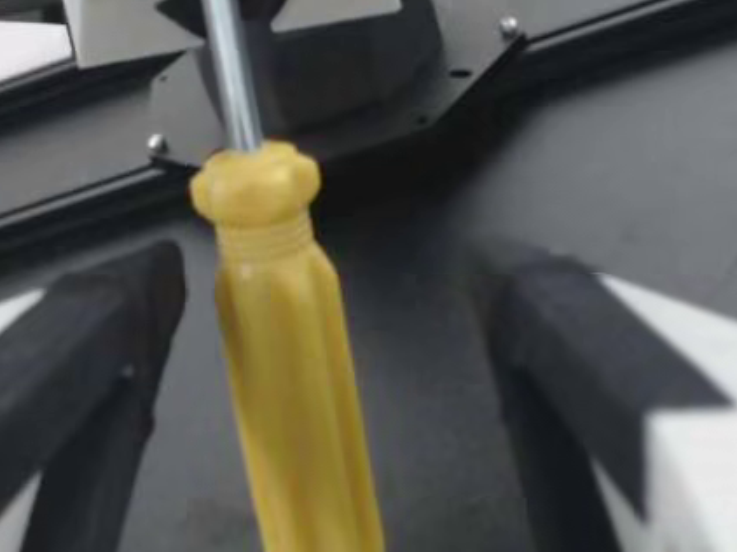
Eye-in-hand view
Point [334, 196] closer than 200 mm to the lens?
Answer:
nope
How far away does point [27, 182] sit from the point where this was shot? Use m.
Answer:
roughly 0.650 m
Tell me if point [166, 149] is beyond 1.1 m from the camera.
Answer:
nope
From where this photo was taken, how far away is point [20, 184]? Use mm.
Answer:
roughly 651 mm
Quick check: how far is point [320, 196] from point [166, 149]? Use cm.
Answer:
roughly 8.7 cm
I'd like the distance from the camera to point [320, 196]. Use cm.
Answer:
roughly 55.0 cm
